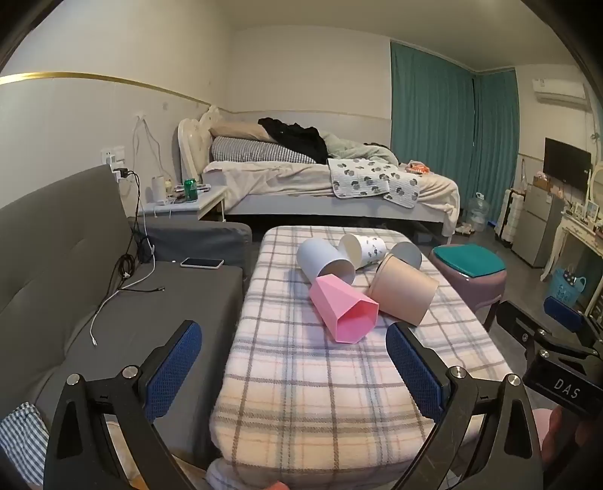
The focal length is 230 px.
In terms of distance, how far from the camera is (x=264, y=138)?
1.66m

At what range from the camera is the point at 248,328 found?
307 millimetres

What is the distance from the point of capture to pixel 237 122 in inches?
67.98

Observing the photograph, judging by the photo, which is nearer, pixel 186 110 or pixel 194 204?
pixel 194 204

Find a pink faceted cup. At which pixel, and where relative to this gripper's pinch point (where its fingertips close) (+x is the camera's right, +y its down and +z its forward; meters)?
[341, 311], offset (0.058, 0.028, 0.132)

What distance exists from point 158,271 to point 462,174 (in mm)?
4089

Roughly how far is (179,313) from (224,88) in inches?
103.91

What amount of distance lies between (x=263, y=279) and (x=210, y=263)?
509 millimetres

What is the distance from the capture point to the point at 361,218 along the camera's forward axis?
161.5 centimetres

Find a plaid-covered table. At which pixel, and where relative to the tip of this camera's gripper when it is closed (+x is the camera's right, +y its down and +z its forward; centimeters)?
(309,385), offset (1.9, 10.6, 10.0)

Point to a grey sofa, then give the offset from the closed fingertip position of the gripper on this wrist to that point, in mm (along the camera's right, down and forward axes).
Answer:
[94, 271], offset (-667, 12, 440)

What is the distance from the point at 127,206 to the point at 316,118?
2486mm

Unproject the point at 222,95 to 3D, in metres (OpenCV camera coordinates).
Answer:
(-0.799, -1.853, 2.088)

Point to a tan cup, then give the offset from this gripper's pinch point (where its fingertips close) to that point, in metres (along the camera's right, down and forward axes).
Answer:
(401, 292), offset (0.150, 0.013, 0.161)

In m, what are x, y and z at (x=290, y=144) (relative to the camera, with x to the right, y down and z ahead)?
(-0.017, -0.865, 1.618)

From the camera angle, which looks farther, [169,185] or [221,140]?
[221,140]

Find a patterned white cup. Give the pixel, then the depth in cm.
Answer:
(363,246), 41.9 cm

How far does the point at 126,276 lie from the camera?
28.44 inches

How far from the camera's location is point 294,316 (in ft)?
1.09

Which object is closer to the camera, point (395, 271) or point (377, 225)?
point (395, 271)

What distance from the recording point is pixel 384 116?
2514 mm

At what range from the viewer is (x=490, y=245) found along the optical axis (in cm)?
186.7
